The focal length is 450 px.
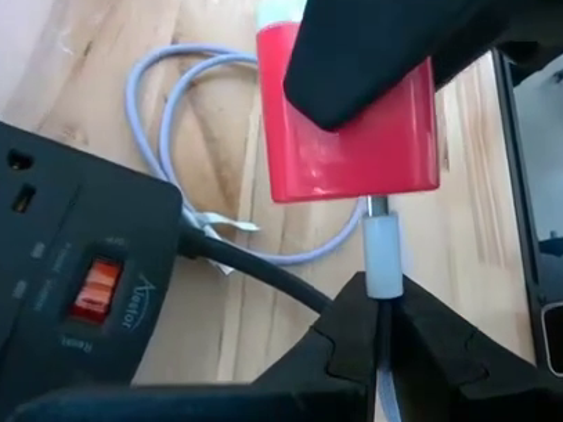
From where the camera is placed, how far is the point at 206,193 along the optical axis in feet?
0.712

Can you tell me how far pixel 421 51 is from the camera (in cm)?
6.5

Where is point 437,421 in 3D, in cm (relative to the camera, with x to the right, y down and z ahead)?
(2.3, 3.1, 6.2)

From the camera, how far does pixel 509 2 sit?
0.100 metres

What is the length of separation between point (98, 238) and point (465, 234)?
8.41 inches

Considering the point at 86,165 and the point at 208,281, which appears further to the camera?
the point at 208,281

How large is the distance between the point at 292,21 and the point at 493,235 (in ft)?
0.849

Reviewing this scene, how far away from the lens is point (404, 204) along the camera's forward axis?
26.5cm

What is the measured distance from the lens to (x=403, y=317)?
0.080m

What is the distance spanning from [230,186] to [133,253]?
69 millimetres

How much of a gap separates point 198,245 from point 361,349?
0.133m

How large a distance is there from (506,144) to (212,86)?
0.759 ft

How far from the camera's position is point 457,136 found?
0.309 meters

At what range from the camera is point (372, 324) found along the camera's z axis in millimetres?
75

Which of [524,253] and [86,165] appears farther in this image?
[524,253]

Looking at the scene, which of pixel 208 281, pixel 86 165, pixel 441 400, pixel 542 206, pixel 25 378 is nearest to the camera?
pixel 441 400

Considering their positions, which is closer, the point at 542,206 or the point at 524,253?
the point at 524,253

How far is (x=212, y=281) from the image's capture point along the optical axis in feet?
0.664

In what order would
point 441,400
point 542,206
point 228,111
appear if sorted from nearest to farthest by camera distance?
1. point 441,400
2. point 228,111
3. point 542,206

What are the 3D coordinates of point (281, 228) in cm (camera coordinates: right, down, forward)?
(0.1, 0.9, 22.5)

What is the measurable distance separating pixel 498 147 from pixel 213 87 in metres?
0.219

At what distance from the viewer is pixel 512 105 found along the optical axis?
1.160 feet

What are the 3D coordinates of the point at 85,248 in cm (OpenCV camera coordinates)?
(-6.6, 1.3, 16.1)
